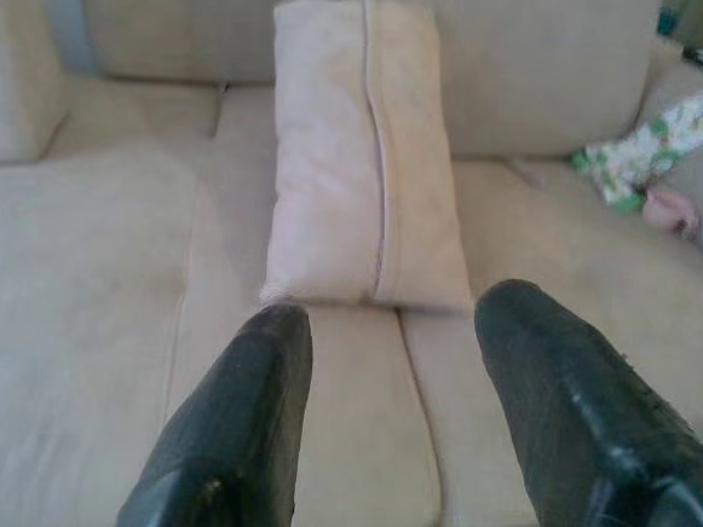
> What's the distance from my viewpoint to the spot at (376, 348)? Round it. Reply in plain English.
62cm, roughly.
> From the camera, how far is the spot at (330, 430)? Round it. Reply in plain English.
It's 54cm away.
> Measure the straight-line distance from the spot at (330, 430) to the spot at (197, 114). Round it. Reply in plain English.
Somewhere around 78cm.
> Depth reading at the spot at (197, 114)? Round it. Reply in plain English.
I'd say 104cm.
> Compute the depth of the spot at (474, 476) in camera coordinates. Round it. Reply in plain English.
It's about 54cm away.
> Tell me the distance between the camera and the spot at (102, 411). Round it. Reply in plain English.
It's 52cm away.
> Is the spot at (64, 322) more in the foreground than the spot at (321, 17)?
yes
